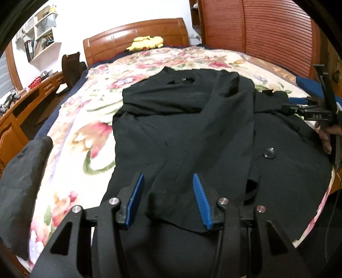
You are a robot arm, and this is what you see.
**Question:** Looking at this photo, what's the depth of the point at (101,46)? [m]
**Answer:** 1.233 m

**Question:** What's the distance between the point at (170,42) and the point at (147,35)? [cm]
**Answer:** 34.6 cm

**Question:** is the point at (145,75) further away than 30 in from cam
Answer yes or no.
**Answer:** No

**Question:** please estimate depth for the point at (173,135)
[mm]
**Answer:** 240 mm

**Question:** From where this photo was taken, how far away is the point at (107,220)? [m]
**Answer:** 0.055 m

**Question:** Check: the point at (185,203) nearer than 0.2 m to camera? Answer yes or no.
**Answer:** Yes

